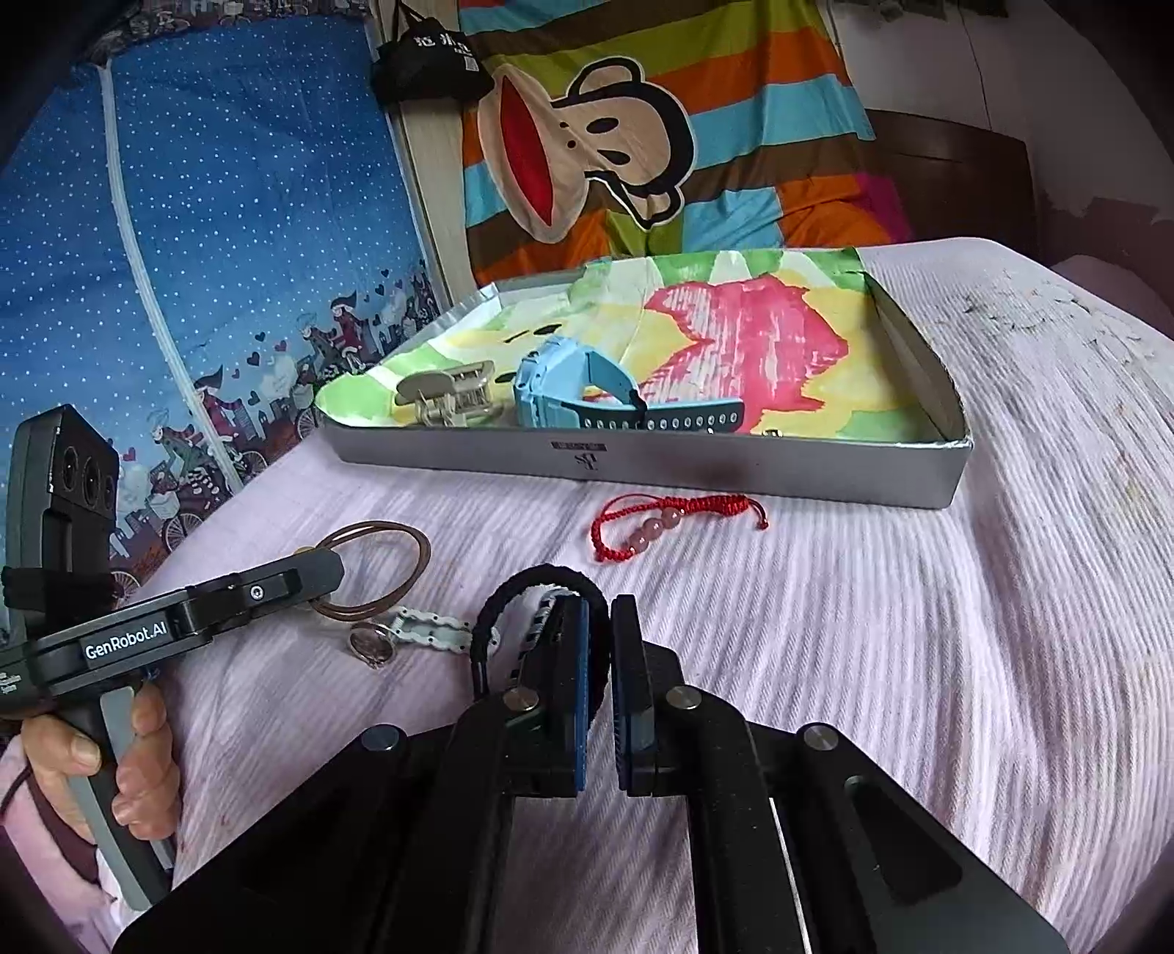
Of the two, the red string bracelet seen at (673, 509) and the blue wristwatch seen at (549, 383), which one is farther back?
blue wristwatch

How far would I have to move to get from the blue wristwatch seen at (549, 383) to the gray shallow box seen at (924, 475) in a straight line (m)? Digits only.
0.173

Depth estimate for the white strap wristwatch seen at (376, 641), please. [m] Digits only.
0.152

